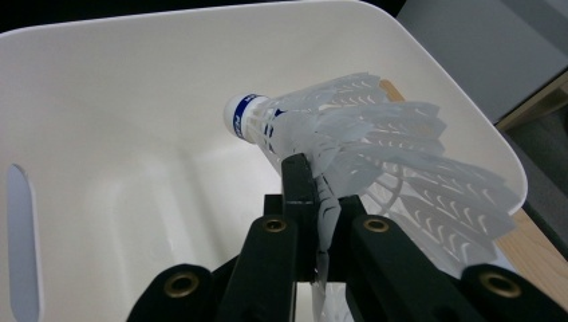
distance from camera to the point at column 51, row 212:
17.1 cm
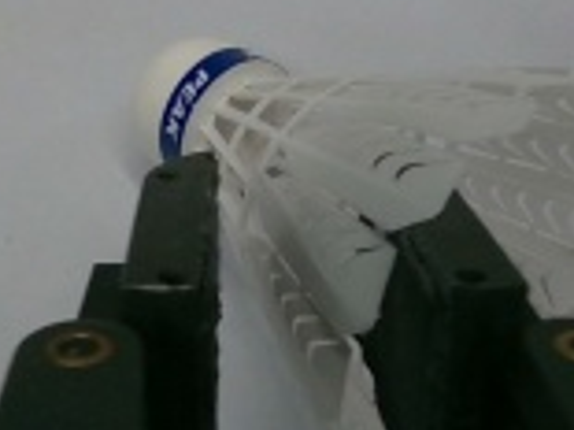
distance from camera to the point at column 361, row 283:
9.2 cm
